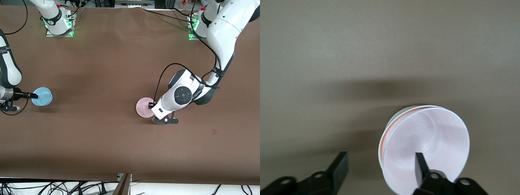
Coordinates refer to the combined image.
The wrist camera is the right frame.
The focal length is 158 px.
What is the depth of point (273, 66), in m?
0.197
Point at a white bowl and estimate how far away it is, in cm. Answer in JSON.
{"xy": [397, 116], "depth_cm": 20.2}
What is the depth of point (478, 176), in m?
0.283
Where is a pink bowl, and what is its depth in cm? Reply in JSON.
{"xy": [430, 142], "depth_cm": 24.2}
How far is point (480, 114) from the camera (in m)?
0.258
